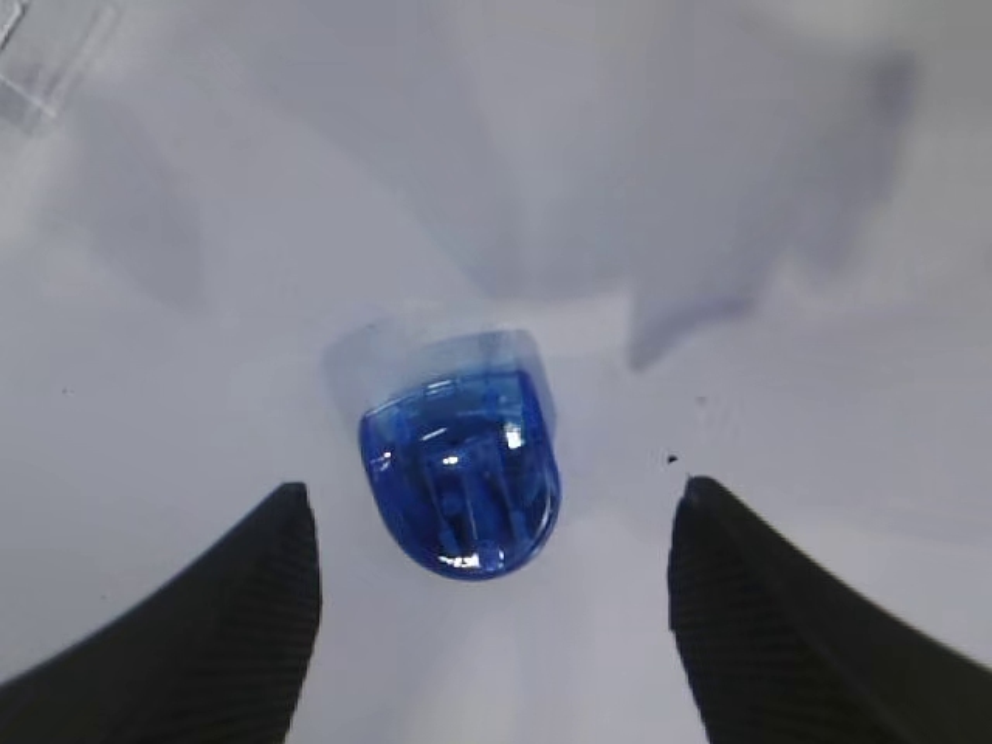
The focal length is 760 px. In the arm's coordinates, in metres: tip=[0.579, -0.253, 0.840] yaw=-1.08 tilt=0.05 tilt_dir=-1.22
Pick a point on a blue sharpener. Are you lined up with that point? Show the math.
Blue sharpener: pixel (462, 479)
Where the gripper would land: (481, 408)
Error right in the picture: about -0.004 m
Error up in the picture: about -0.014 m
Picture right, in the arm's axes = (cos(yaw), sin(yaw)) = (cos(-1.08), sin(-1.08)) = (0.471, -0.882)
Picture up, in the arm's axes = (-sin(yaw), cos(yaw)) = (0.882, 0.471)
Move = error right * picture right + error up * picture up = -0.004 * (0.471, -0.882) + (-0.014) * (0.882, 0.471) = (-0.014, -0.003) m
New position = tip + move = (0.579, -0.253) + (-0.014, -0.003) = (0.565, -0.256) m
Length of the move = sqrt((-0.014)^2 + (-0.003)^2) = 0.014 m
Lined up (within 0.02 m)? 0.014 < 0.02, so yes
